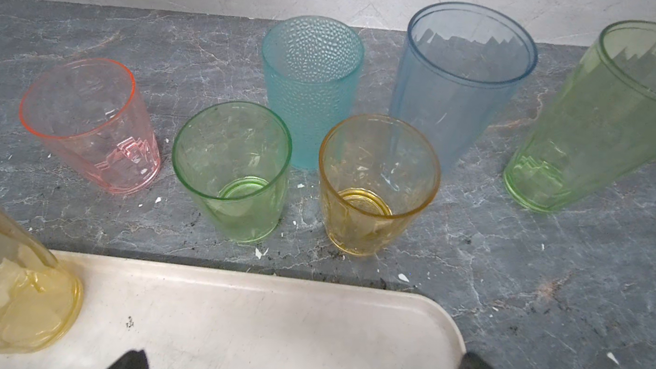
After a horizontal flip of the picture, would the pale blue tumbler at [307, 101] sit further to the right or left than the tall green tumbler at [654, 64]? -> Right
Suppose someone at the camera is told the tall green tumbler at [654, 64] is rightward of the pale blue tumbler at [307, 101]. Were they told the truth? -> Yes
